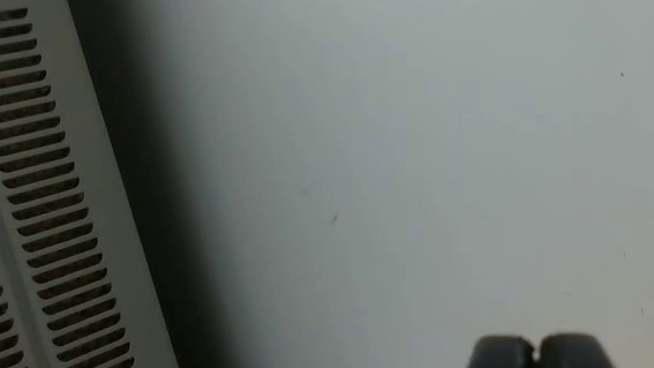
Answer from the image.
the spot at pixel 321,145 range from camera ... 110 centimetres
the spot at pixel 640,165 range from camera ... 78 centimetres
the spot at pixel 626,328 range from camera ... 84 centimetres
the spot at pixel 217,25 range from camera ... 118 centimetres
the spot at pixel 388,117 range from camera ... 100 centimetres
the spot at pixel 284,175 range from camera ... 117 centimetres
